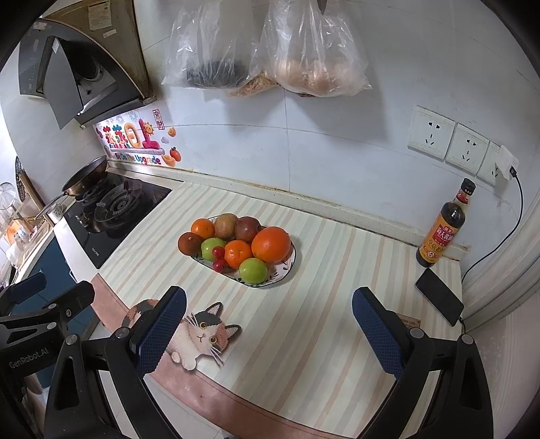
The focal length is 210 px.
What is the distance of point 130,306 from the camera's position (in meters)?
0.421

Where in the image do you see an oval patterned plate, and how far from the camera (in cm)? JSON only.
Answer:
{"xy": [290, 263], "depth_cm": 45.0}

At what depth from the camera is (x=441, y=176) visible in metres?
0.320

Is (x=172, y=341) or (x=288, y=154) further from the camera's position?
(x=288, y=154)

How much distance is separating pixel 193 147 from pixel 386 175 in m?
0.574

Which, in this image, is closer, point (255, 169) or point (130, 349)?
point (130, 349)

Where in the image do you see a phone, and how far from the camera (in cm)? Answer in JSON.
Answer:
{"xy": [438, 297], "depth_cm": 35.2}

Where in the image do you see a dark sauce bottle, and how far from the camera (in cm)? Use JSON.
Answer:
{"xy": [442, 230], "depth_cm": 33.5}

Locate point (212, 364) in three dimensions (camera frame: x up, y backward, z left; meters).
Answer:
(-0.262, -0.334, 0.109)

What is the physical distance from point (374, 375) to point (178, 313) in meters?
0.388

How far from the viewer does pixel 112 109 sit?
49.5cm

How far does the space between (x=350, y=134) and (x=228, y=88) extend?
0.263 m

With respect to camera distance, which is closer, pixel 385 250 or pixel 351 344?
pixel 351 344

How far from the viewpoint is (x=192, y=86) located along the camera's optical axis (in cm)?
31.3

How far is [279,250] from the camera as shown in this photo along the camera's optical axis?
0.433 meters

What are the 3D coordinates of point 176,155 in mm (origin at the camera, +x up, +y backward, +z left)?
(276, -691, 342)

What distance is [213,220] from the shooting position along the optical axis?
556 millimetres

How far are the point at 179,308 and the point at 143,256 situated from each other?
0.531m

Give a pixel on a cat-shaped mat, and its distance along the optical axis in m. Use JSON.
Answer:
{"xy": [199, 337], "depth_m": 0.372}

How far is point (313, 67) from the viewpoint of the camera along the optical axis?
0.228 m

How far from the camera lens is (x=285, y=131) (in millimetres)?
445
